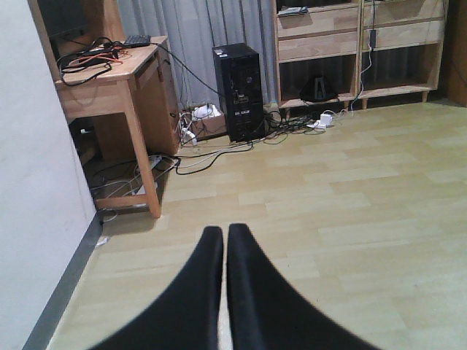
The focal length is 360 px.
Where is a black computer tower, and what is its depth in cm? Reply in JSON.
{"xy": [236, 60], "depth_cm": 228.5}
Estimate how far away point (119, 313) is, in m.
1.29
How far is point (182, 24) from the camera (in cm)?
290.2
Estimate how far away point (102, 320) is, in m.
1.28
